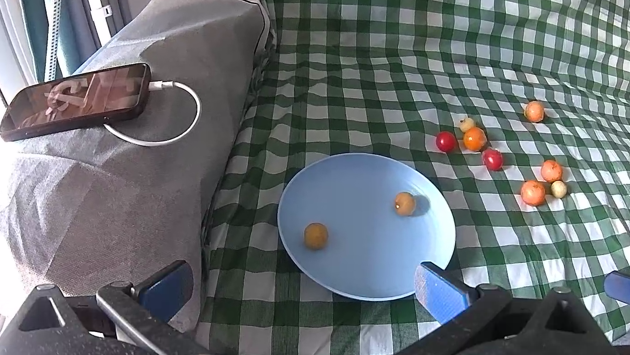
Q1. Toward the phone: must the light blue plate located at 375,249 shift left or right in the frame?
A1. left

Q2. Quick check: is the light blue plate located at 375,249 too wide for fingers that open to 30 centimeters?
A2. no

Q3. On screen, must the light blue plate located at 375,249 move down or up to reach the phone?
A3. up

